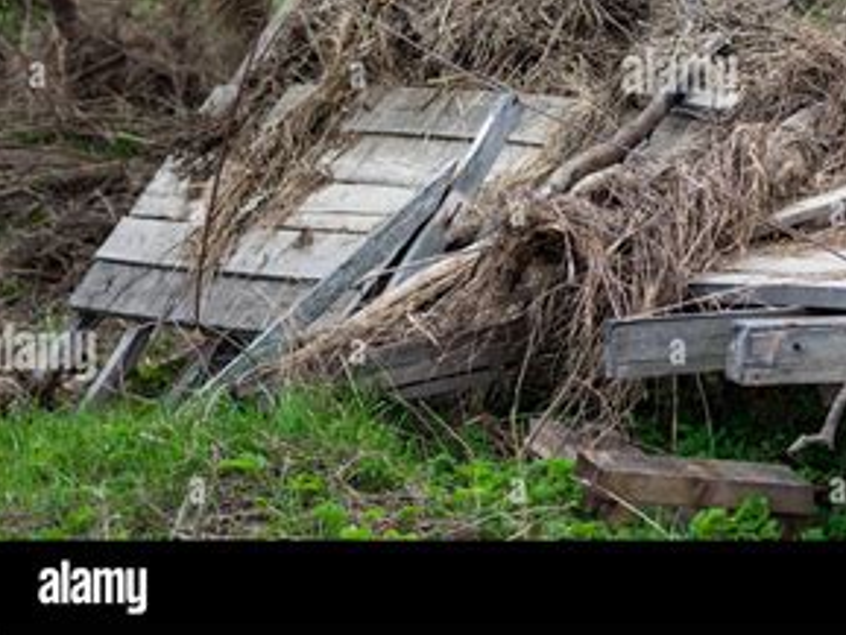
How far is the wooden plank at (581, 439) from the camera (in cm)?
829.7
